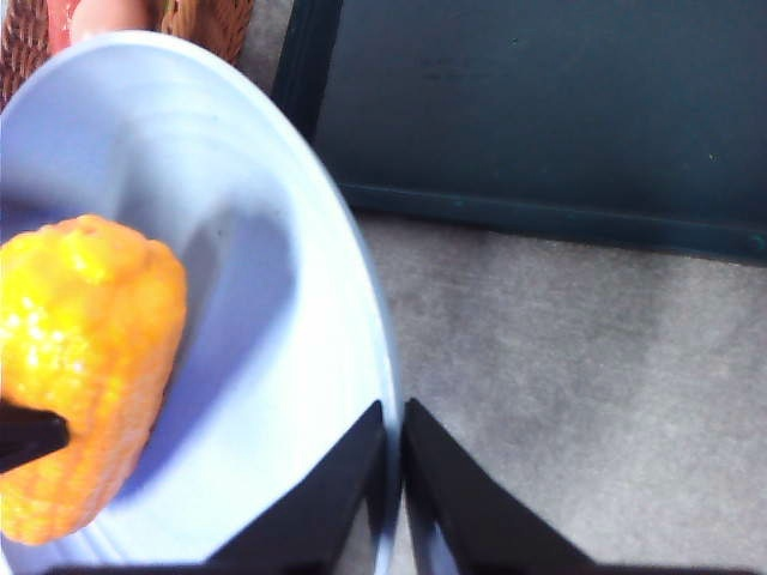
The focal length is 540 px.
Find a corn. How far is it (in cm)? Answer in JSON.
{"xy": [94, 292], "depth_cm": 12.4}
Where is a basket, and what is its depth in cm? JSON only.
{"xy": [213, 24], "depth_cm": 28.8}
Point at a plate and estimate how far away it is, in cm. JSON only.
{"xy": [137, 131], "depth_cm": 15.1}
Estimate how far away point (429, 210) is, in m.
0.240
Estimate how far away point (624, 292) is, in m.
0.201
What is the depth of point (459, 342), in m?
0.231
